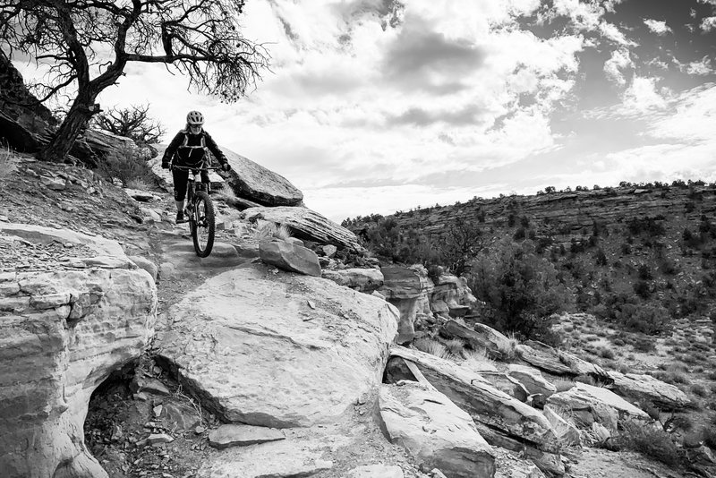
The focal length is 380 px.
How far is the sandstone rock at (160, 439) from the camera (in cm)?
367.9
